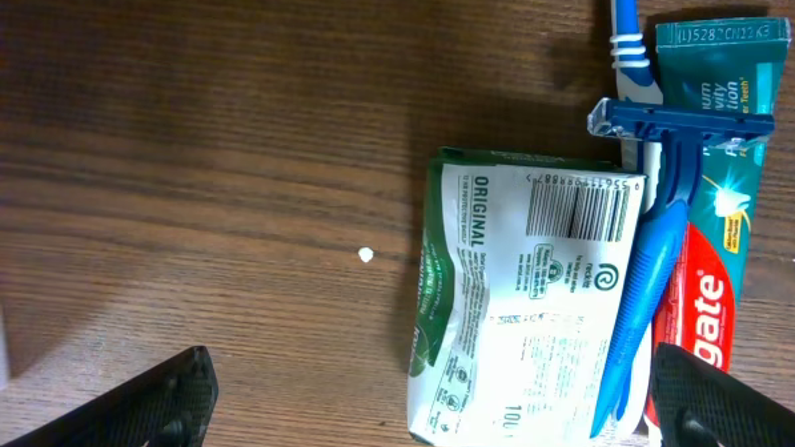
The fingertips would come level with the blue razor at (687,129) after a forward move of 36 mm.
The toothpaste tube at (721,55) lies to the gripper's right.
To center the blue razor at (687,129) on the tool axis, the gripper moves 67 mm to the right and 45 mm up.
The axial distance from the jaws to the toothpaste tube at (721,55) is 55 mm.
